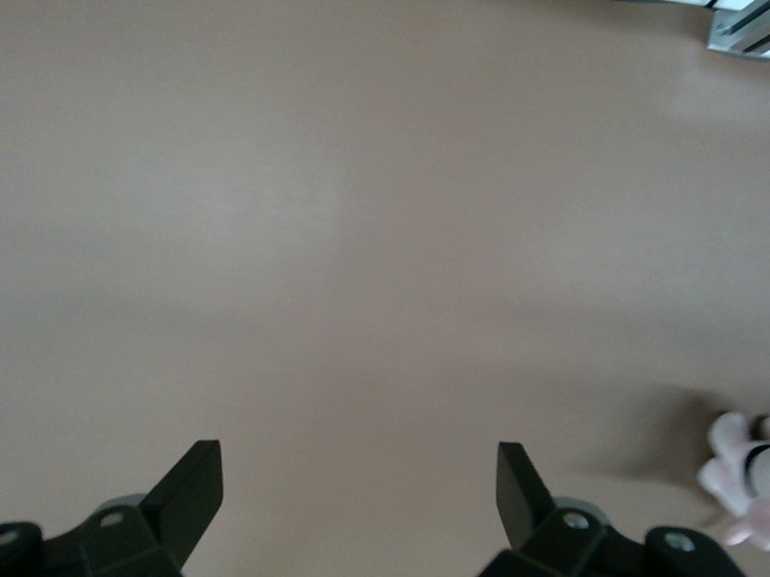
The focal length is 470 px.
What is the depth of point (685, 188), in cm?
51.6
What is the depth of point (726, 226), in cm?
51.8
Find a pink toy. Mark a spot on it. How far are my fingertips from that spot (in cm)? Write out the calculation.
Where the fingertips would meet: at (359, 469), depth ≈ 16.4 cm
Pink toy: at (736, 475), depth ≈ 49.6 cm
Forward = object depth - fingertip depth = 49.6 - 16.4 = 33.2 cm
Right of the fingertips ≈ 38.3 cm
Down from the fingertips ≈ 13.3 cm
Straight-line distance = √(forward² + right² + down²) = √(33.2² + 38.3² + 13.3²) = 52.4 cm
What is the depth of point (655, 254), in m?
0.525
